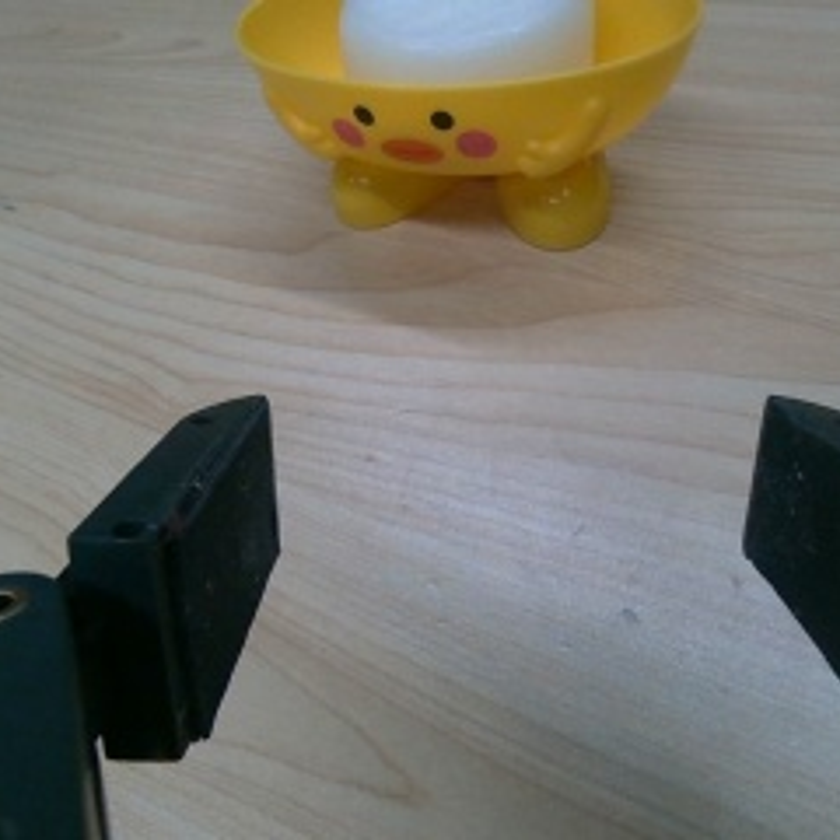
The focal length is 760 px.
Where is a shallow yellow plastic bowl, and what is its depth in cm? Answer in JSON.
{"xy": [519, 127], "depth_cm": 18.0}
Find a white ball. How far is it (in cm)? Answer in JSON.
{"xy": [418, 43], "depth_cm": 18.0}
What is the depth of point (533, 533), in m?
0.17
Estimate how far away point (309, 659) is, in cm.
16.0
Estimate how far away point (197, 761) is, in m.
0.15
